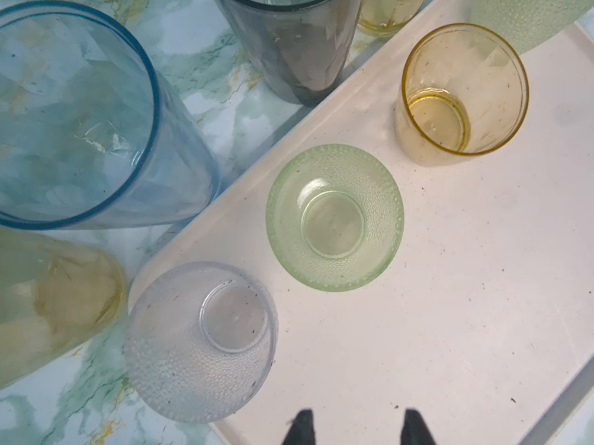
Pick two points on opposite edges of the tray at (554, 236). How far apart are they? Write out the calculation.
True span ≈ 27.2 cm
Edge pixels: (296, 126), (566, 417)
Apparent span = √((566 - 296)² + (417 - 126)²) = 397 px
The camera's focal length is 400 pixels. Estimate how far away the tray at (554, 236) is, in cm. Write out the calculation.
Depth = focal length × true span / apparent span = 400 × 27.2 / 397 = 27.4 cm
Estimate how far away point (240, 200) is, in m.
0.285
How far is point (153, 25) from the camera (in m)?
0.297
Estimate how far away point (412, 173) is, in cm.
29.7
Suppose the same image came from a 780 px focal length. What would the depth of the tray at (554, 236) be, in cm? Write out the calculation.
Depth = focal length × true span / apparent span = 780 × 27.2 / 397 = 53.4 cm
